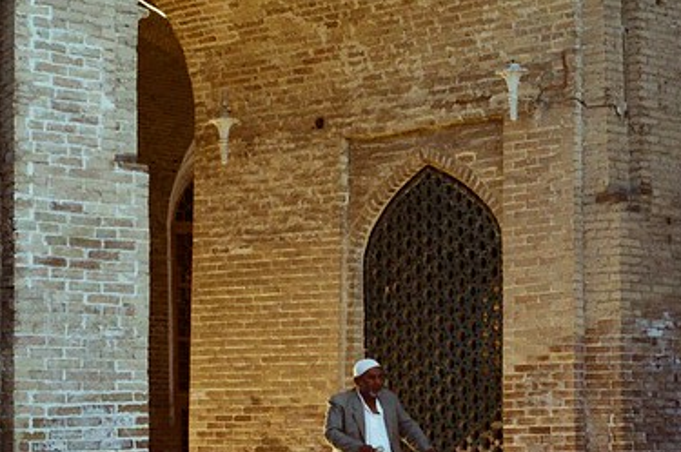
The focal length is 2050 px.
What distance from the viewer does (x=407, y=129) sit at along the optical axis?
51.3 ft

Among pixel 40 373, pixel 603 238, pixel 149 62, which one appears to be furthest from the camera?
pixel 149 62

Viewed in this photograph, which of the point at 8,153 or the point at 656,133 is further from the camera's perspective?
the point at 656,133

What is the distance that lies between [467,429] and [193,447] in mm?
2307

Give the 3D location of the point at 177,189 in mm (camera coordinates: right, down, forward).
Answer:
(-1606, -355, 20448)

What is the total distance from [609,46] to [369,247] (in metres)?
2.52

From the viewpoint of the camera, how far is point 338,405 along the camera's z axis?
11.7 meters

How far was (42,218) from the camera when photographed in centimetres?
1116

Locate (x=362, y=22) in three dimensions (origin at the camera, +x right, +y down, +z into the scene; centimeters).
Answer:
(17, -155, 1577)

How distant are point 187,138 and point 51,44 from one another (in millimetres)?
9305

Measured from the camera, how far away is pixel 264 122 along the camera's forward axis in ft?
53.6

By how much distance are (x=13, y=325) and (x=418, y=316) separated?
521 centimetres

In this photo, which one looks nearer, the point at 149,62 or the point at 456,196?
the point at 456,196

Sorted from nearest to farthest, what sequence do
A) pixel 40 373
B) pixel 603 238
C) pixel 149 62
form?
pixel 40 373 < pixel 603 238 < pixel 149 62

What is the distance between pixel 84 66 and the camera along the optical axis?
11455 millimetres

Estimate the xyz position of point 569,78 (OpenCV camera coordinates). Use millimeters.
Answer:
(1643, -1059, 14737)

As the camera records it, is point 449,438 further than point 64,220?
Yes

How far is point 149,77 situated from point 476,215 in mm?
6024

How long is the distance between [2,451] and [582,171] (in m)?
5.32

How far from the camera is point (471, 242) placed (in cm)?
1541

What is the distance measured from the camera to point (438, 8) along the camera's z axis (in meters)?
15.5

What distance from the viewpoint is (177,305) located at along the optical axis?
20.2 metres

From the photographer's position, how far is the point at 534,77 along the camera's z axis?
1493 centimetres
